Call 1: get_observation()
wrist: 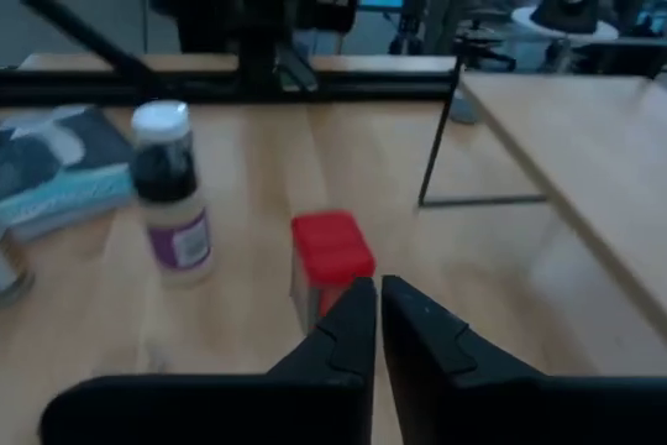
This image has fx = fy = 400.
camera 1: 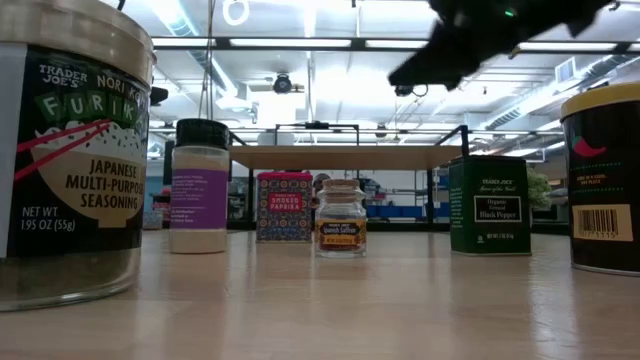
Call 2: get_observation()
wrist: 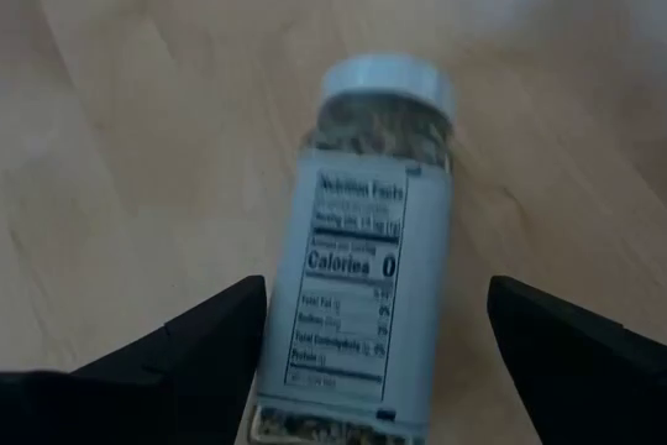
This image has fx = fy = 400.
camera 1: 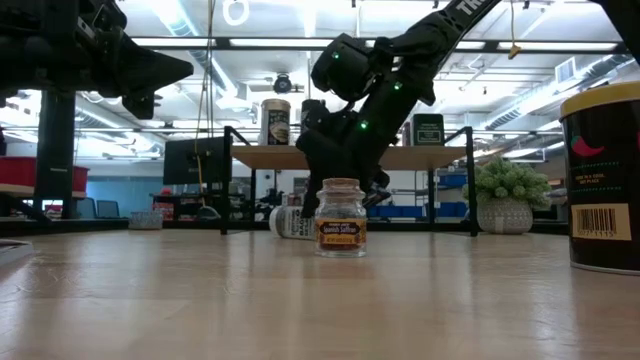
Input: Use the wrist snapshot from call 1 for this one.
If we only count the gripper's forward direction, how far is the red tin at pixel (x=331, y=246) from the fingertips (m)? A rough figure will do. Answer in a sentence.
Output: The axial distance from the jaws to the red tin at pixel (x=331, y=246) is 0.16 meters.
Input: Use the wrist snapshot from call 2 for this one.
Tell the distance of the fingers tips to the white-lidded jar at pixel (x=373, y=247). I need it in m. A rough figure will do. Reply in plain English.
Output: Straight-line range from the fingertips to the white-lidded jar at pixel (x=373, y=247): 0.02 meters.
